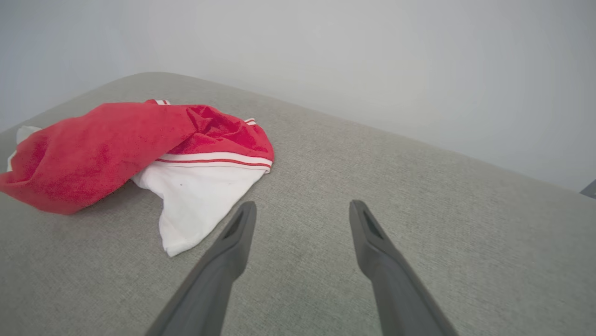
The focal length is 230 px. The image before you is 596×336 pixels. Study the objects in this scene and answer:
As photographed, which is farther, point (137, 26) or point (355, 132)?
point (137, 26)

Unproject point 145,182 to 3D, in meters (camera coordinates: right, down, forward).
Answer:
(-0.163, 0.017, 0.244)

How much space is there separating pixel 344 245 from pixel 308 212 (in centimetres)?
4.6

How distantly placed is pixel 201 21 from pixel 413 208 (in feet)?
2.11

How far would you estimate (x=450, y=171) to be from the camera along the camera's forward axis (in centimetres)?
28.9

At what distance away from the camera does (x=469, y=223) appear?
22.7 cm

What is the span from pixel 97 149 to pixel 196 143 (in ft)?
0.30

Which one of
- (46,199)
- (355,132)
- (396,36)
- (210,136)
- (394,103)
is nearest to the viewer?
(46,199)

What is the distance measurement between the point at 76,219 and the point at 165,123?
0.14m

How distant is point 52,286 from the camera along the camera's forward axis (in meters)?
0.19

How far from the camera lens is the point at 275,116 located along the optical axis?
0.37 metres

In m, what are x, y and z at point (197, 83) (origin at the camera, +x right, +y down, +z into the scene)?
(-0.205, -0.171, 0.468)

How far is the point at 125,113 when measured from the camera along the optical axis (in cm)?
24.7

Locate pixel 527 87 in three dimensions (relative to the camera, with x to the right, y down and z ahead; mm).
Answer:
(383, -132, 360)

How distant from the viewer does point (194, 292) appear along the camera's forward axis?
2.53 inches

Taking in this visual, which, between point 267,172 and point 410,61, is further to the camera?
point 410,61

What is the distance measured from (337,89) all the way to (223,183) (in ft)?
1.23

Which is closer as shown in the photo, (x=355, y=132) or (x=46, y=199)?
(x=46, y=199)

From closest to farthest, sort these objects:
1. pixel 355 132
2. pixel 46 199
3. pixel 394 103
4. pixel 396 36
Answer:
pixel 46 199 < pixel 355 132 < pixel 396 36 < pixel 394 103

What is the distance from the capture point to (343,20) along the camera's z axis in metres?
0.43

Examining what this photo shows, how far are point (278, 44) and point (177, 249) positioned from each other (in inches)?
18.69

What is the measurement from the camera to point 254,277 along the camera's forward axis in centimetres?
18.7

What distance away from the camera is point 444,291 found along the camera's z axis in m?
0.18
